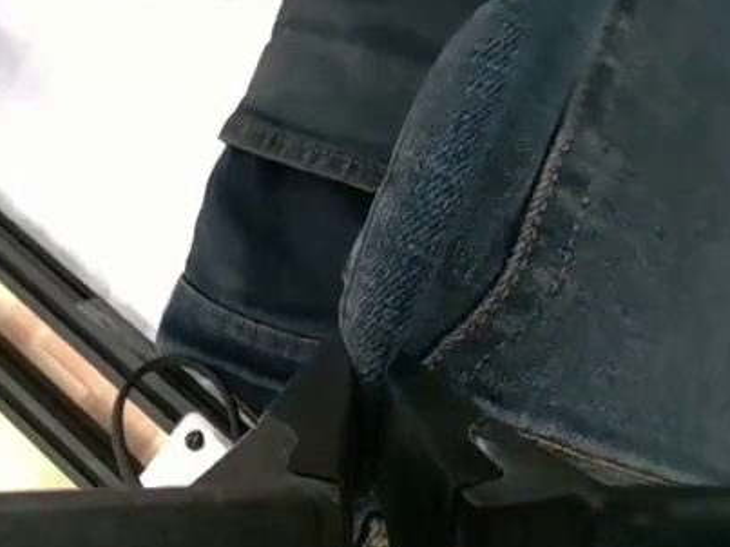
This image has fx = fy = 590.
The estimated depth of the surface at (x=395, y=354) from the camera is 9.4 centimeters.
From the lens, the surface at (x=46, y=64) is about 27.5 centimeters away.
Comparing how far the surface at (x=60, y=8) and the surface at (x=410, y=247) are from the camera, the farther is the surface at (x=60, y=8).
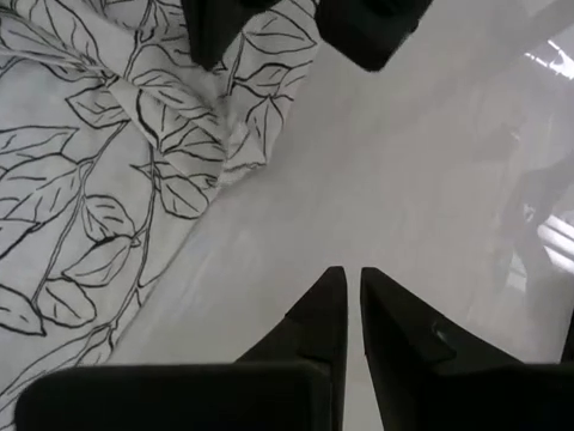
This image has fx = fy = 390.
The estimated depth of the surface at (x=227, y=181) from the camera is 26.2 centimeters.
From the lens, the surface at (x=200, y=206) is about 25.3 centimeters away.
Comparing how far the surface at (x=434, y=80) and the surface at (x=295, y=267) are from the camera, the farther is the surface at (x=434, y=80).
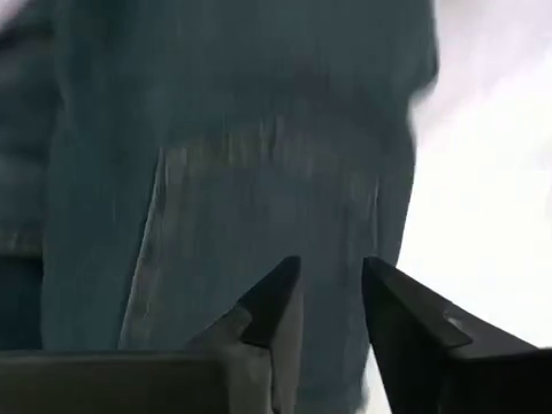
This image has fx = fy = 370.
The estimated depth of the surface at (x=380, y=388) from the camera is 26.0 centimeters.
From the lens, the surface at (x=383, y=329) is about 8.5 centimeters away.
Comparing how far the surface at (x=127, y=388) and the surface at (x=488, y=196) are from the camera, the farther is the surface at (x=488, y=196).
